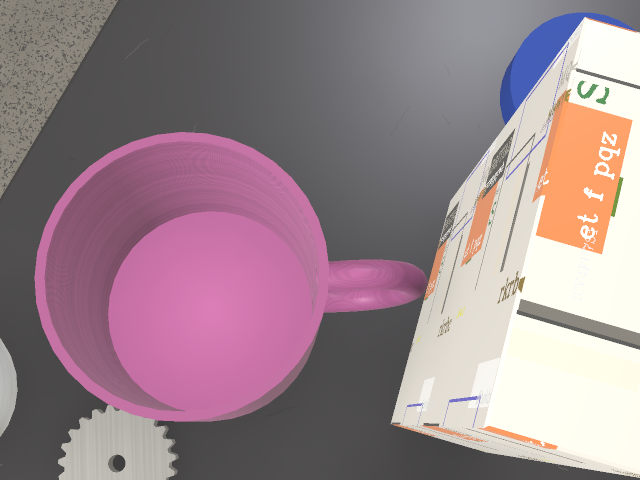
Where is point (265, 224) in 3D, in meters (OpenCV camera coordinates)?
(-0.022, -0.006, 0.370)

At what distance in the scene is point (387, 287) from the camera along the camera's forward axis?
0.957 ft

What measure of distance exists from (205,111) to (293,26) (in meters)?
0.055

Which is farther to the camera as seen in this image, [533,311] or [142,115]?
[142,115]

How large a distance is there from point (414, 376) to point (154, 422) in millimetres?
105

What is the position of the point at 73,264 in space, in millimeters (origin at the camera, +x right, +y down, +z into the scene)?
(-83, 8, 304)

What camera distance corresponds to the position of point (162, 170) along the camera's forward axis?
0.308m

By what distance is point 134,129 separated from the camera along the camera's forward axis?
38.5 centimetres

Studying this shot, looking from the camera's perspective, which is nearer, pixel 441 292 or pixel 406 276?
pixel 406 276

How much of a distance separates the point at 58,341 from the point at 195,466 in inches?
4.45

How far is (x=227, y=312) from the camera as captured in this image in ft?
1.205

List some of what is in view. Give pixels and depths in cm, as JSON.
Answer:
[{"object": "box", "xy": [543, 276], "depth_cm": 19.5}, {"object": "gear", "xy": [115, 440], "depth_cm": 35.1}]

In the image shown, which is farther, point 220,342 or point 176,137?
point 220,342

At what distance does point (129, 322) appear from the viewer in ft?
1.198

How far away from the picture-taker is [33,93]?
1044 mm

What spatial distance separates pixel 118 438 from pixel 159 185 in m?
0.103

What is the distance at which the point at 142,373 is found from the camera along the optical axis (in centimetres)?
36.1

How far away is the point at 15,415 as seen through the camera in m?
0.360
